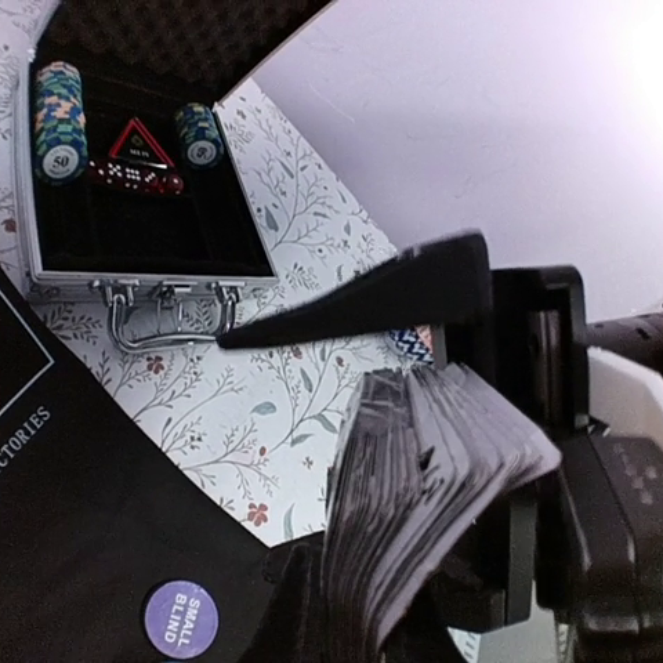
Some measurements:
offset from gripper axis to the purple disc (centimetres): left by 9.5; down by 15.2
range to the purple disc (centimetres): 21.6
